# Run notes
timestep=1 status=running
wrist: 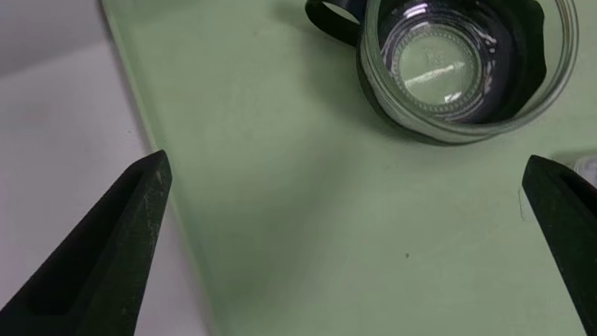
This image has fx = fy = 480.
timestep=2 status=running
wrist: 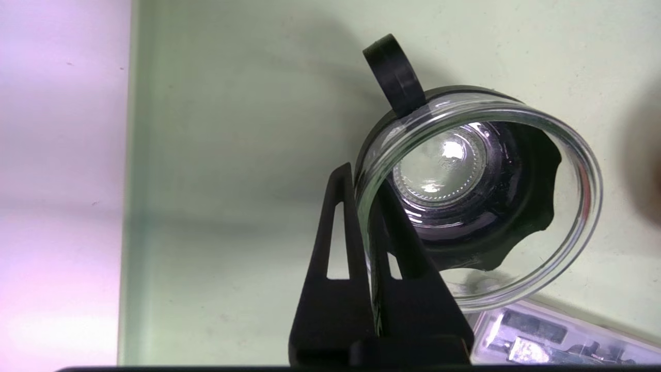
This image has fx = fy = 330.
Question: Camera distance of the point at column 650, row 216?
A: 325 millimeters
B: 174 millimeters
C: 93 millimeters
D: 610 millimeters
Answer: B

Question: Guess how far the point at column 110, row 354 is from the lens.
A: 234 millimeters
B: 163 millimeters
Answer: B

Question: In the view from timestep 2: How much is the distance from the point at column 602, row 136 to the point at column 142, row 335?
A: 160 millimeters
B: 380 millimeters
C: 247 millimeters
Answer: C

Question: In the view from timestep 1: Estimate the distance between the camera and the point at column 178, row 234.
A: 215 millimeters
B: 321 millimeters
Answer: A

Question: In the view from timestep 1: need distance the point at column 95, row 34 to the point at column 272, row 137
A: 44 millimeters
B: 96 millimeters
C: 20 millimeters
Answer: B

